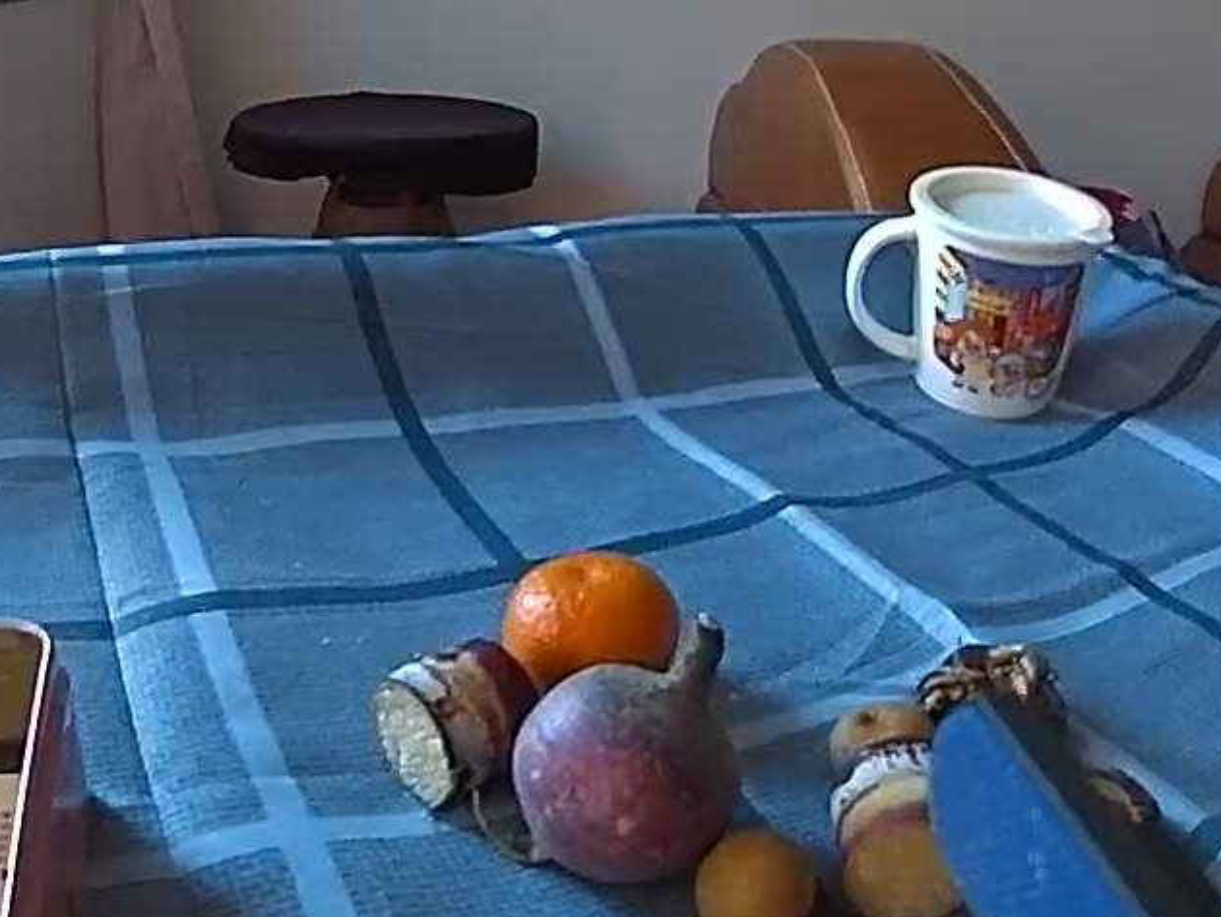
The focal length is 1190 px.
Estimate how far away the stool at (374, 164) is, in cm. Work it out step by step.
Physical span ≈ 57.6 cm
Opposite edges: (231, 167), (538, 162)
Span in pixels = √((538 − 231)² + (167 − 162)²) = 307 px
Distance from the camera = focal length × physical span ÷ span in pixels = 1190 × 57.6 ÷ 307 = 223.3 cm
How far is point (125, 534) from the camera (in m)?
0.388
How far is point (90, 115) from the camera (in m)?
2.412
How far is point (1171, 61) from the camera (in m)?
2.291
